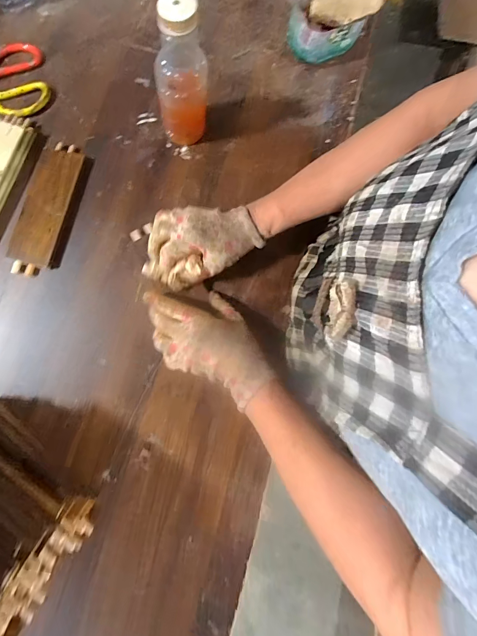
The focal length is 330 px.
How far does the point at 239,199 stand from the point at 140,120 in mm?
203

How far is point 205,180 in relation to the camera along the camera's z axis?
46.6 centimetres

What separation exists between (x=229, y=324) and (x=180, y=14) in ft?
1.075

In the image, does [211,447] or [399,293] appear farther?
[211,447]

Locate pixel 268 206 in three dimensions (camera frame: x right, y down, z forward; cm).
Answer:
(3.2, -13.2, 38.0)

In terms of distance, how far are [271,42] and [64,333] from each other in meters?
0.557

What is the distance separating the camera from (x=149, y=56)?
44.7 cm

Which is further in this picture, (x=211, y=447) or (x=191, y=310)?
(x=211, y=447)

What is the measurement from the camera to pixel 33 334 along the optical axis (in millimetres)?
432

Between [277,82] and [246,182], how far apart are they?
0.179 metres

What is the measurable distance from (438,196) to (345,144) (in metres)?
0.190

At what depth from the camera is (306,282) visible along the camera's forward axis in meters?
0.404

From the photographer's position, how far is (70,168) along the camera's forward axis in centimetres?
42.7

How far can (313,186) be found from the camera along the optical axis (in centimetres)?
36.8

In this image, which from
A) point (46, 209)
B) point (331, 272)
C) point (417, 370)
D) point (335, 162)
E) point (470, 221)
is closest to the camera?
point (470, 221)

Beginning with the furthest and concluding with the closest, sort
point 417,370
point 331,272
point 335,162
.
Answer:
1. point 335,162
2. point 331,272
3. point 417,370

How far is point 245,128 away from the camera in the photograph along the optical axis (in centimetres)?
47.2

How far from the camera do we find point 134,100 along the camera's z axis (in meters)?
0.449

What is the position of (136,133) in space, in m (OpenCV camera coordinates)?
(-0.158, -0.287, 0.451)

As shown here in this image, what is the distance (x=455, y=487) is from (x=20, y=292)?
0.480 meters

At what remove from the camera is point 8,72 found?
408mm

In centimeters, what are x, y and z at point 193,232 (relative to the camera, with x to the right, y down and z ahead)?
(-5.3, -9.9, 36.3)

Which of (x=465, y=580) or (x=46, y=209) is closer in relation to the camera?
(x=465, y=580)
